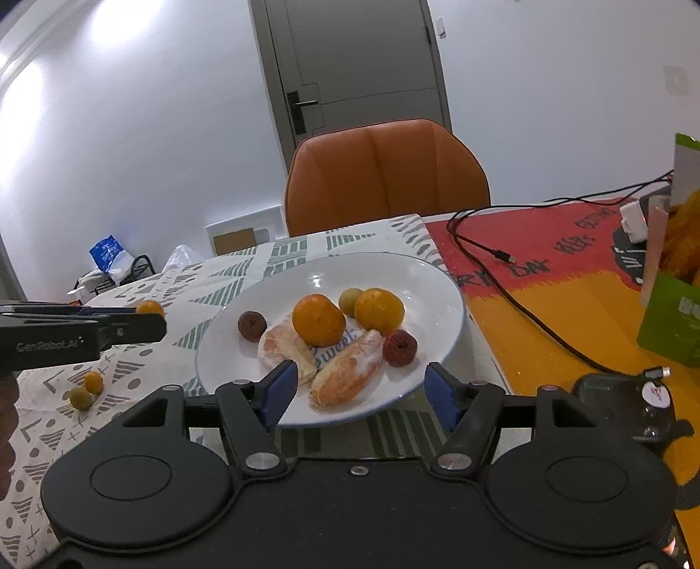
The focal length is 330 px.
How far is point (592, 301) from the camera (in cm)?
25.4
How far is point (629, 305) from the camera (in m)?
0.23
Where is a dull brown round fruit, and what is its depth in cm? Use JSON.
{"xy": [251, 323], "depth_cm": 27.0}
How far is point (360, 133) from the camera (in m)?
0.76
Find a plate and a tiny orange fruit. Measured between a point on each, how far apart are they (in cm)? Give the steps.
Plate: at (431, 297), depth ≈ 25.5 cm
Tiny orange fruit: at (317, 318), depth ≈ 24.9 cm
Difference across the image ≈ 9.1 cm
Depth difference = 25.5 − 24.9 = 0.6 cm
Distance = √(difference across the image² + depth difference²) = √(9.1² + 0.6²) = 9.1 cm
